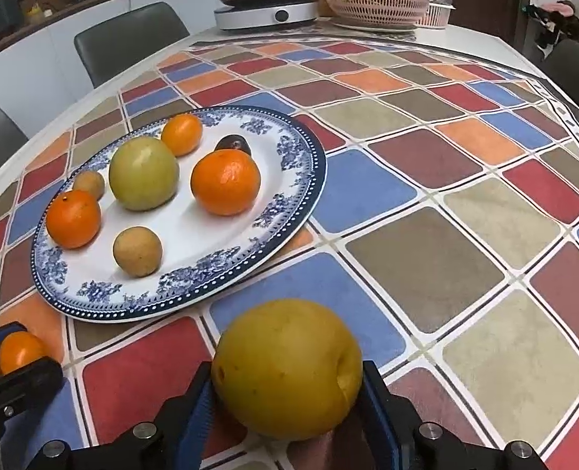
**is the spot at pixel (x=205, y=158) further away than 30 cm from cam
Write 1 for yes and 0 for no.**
0

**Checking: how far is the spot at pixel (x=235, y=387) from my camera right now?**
I'd say 8.7 cm.

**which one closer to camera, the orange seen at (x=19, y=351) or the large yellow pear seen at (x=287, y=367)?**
The large yellow pear is nearer.

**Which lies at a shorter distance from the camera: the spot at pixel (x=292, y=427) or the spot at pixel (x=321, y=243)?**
The spot at pixel (x=292, y=427) is nearer the lens.

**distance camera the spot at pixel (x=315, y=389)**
The spot at pixel (x=315, y=389) sits about 8.3 cm away.

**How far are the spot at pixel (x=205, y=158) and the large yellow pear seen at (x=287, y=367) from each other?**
Around 13.3 cm, point to point.

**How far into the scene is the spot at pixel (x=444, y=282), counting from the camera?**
About 14.8 cm.

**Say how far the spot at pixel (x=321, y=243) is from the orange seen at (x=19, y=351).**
Somewhere around 16.8 cm.

